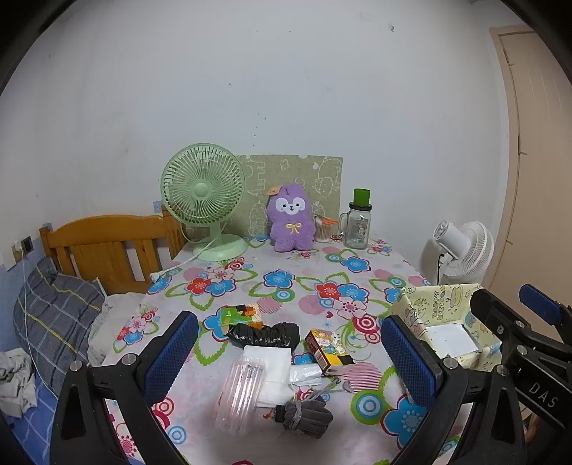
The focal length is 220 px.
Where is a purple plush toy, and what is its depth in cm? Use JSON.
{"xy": [290, 222], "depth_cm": 64.7}
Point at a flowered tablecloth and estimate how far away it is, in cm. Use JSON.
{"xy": [307, 265], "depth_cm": 58.5}
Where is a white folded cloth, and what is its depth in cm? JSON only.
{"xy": [270, 361], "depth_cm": 27.1}
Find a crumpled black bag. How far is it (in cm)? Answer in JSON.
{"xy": [265, 334], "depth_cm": 32.3}
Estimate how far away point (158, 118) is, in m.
0.57
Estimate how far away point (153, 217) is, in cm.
67.1
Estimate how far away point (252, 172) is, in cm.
69.8
